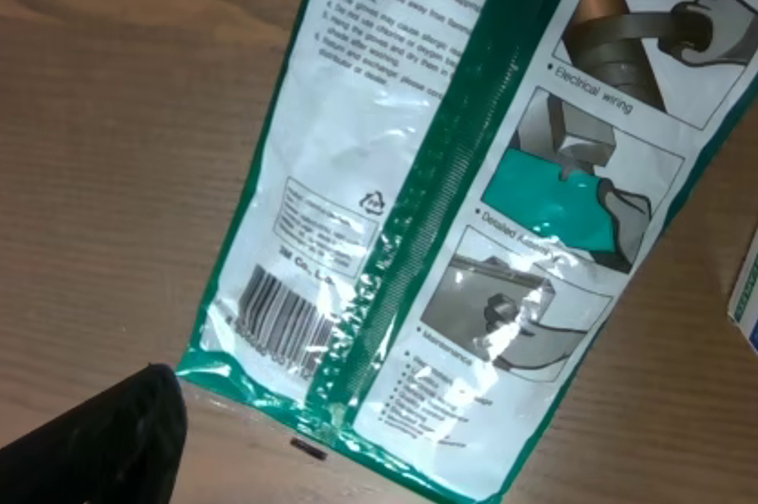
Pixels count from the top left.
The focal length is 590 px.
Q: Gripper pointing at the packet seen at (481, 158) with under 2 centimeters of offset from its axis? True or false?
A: True
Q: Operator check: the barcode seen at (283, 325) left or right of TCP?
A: Left.
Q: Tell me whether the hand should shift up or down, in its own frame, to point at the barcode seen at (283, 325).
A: Move the gripper down.
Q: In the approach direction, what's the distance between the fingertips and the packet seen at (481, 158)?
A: Roughly 0.094 meters ahead of the tips.
